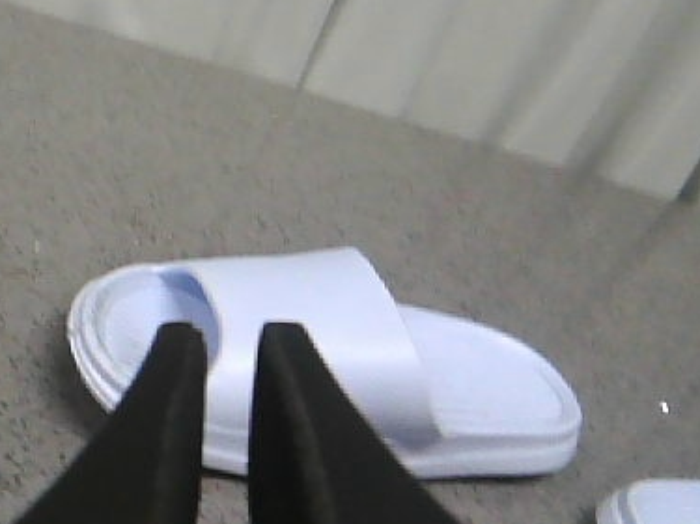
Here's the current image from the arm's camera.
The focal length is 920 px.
Lining my fingers up with the slipper at pixel 463,401 takes a sideways move of 0.10m right.
Only counting the approach direction, the slipper at pixel 463,401 is forward of the fingertip plane by 0.23m.
